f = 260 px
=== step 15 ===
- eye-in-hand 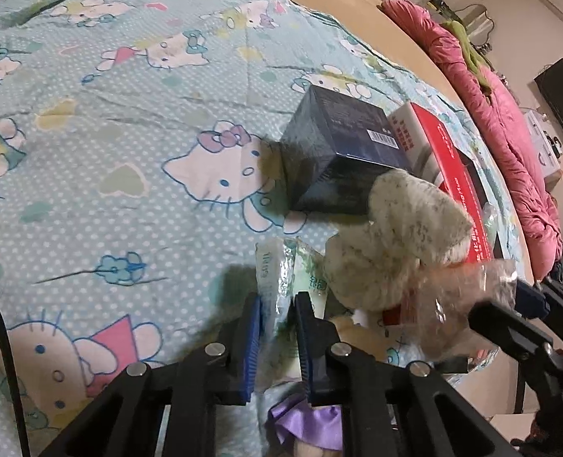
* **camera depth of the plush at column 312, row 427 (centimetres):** 11
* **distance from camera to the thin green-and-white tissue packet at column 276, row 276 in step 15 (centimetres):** 12
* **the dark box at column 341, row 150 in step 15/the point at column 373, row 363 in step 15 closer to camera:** point at column 373, row 363 in step 15
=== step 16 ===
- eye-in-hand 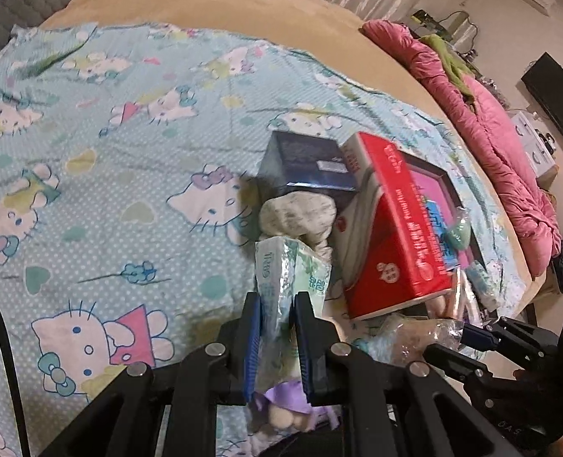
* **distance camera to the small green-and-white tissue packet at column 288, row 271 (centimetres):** 12
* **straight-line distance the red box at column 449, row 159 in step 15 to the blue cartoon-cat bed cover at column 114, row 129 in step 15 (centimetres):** 26
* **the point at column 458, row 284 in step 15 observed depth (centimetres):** 11
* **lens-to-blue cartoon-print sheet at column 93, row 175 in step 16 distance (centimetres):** 20
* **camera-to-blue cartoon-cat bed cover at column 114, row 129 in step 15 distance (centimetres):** 15
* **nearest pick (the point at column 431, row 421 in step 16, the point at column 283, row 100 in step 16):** point at column 431, row 421 in step 16
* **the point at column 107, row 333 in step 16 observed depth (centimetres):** 15
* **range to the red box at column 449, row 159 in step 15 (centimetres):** 18
